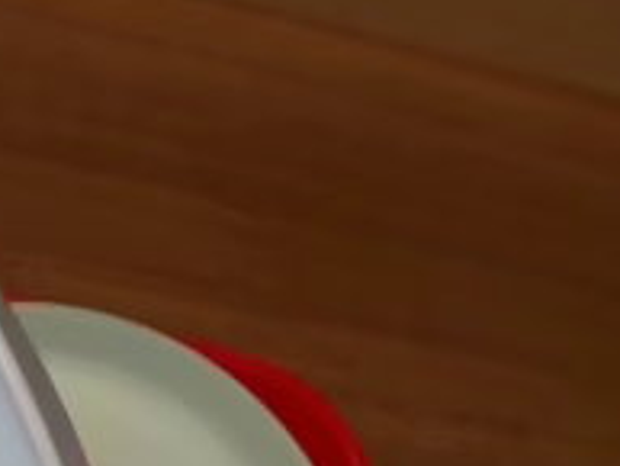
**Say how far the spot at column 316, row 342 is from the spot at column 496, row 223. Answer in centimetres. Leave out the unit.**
9.8

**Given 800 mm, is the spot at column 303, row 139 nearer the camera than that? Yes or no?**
Yes

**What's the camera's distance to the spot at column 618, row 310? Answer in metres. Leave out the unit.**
0.418

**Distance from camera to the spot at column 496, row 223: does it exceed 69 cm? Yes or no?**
No

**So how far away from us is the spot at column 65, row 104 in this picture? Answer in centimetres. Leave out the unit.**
37.4

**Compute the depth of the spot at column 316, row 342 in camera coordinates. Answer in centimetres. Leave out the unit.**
36.0

